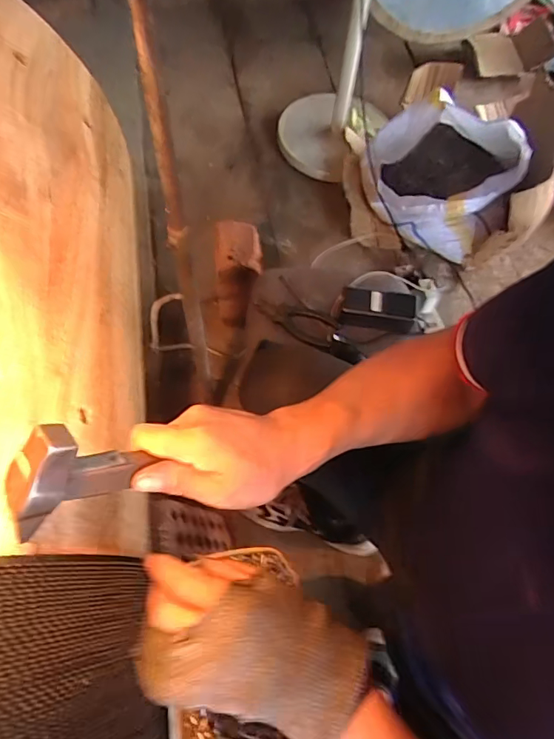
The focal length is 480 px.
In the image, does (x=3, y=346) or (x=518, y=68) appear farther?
(x=518, y=68)

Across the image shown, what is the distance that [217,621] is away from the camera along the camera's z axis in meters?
0.308

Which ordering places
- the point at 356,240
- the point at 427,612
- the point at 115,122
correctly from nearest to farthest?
the point at 427,612 < the point at 115,122 < the point at 356,240

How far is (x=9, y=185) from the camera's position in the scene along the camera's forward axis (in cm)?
42.6

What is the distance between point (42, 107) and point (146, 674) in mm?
550

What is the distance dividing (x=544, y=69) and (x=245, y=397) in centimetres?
140.8

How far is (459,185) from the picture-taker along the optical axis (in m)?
1.307

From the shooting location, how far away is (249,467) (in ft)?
1.146

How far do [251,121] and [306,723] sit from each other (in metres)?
1.444

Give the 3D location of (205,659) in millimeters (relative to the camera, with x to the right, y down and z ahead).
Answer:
(-46, 185, 306)

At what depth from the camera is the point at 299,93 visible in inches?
53.96

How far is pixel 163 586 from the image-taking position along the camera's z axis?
0.329 metres

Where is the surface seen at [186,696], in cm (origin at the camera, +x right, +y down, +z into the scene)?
(-5.8, 21.0, 30.8)

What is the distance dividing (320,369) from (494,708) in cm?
37.3

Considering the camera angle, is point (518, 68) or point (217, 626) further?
point (518, 68)

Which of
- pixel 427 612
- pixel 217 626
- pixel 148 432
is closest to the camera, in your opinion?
pixel 217 626

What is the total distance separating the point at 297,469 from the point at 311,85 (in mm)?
1335

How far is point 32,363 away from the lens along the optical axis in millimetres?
381

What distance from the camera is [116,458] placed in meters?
0.316

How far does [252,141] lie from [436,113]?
1.726 feet

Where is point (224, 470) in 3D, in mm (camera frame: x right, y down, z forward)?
(-38, 72, 342)

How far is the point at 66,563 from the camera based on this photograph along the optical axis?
0.343 metres
